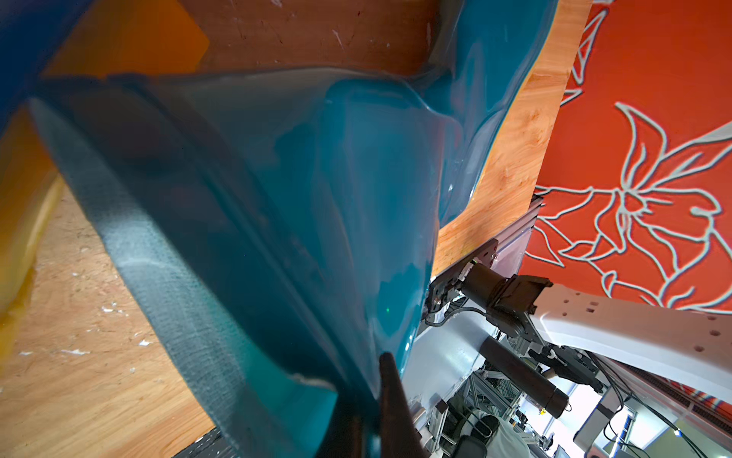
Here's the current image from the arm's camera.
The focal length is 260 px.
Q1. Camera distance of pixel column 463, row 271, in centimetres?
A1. 45.4 centimeters.

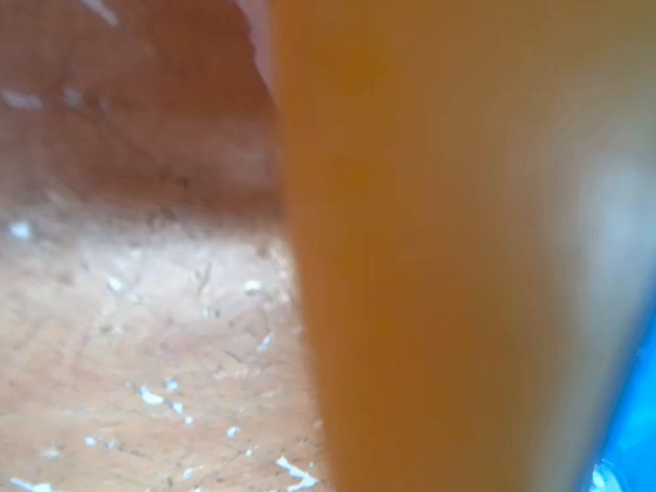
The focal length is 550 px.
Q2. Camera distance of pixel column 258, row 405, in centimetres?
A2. 13.8 centimeters.

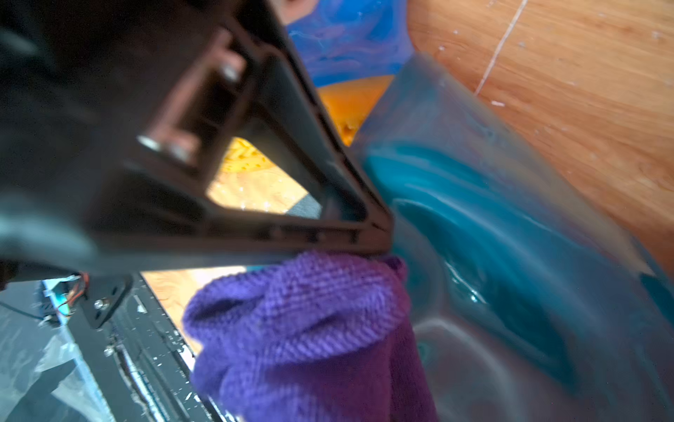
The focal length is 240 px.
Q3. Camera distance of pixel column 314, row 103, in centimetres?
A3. 7.4 centimeters.

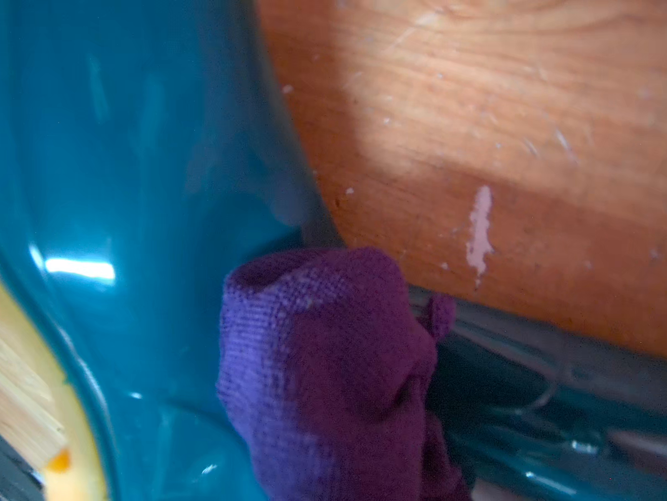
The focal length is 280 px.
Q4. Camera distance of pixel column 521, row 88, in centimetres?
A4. 8.7 centimeters.

